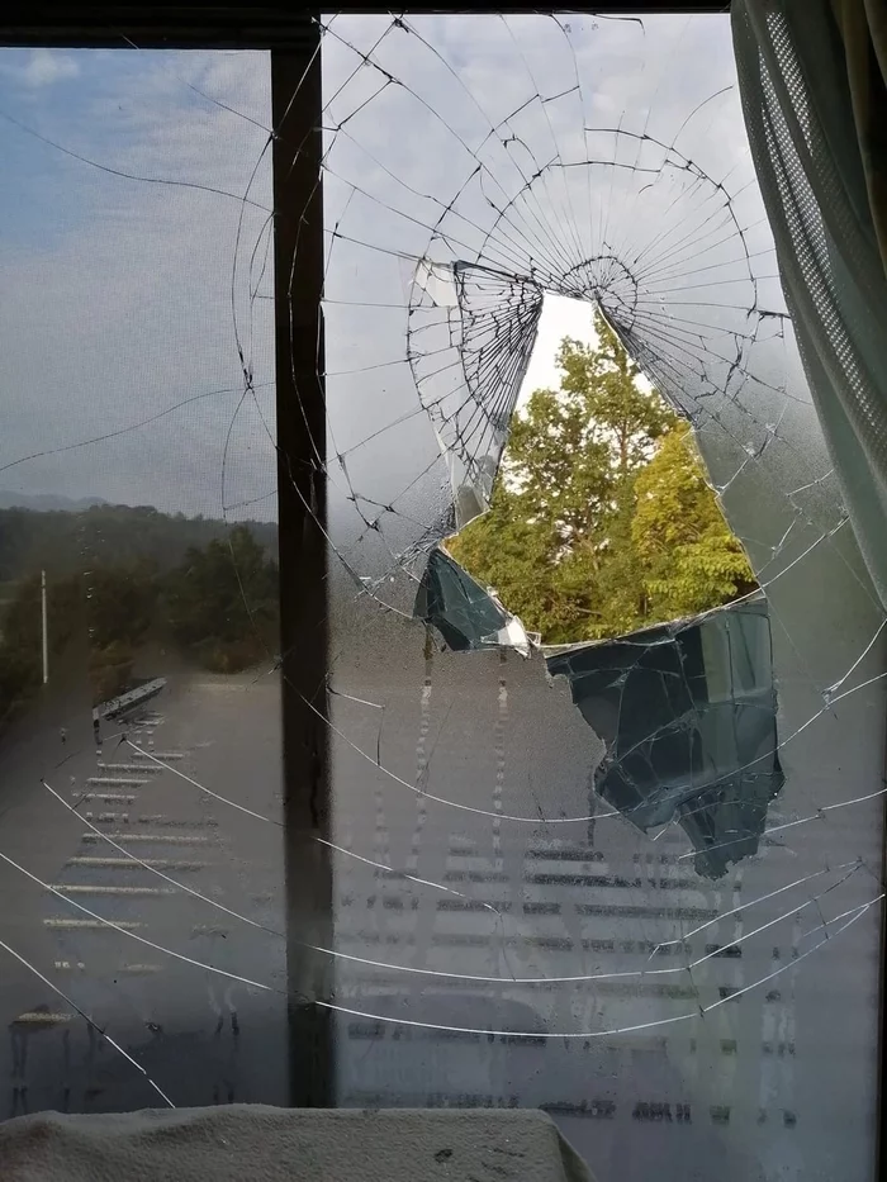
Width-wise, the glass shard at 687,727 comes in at 200 millimeters.
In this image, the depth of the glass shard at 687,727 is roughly 861 millimeters.
